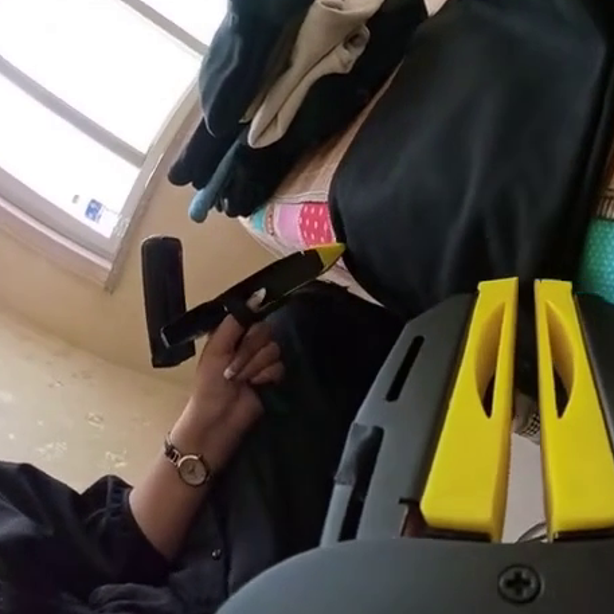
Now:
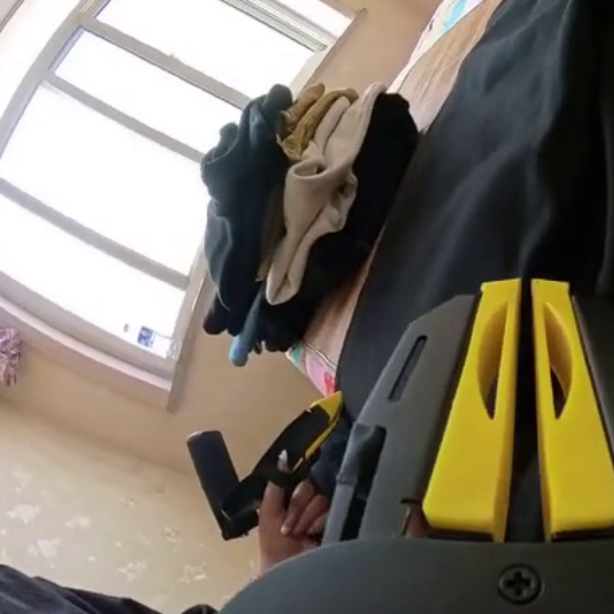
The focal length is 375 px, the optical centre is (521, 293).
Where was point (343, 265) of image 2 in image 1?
[336, 114]
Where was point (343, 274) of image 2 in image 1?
[331, 128]
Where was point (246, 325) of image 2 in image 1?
[215, 176]
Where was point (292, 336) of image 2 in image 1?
[261, 193]
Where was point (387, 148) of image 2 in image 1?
[401, 17]
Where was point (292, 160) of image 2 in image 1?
out of view
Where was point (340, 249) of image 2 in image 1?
[341, 92]
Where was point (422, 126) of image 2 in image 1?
[432, 12]
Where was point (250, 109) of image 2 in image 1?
out of view
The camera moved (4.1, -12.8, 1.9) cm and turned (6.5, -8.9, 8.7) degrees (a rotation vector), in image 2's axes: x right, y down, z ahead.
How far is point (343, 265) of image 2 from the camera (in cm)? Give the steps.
Match in image 1: (336, 114)
Lens distortion: too large to triangulate
Estimated depth ≈ 52.5 cm
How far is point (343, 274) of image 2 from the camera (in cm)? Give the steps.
Match in image 1: (331, 128)
Lens distortion: too large to triangulate
Estimated depth ≈ 53.9 cm
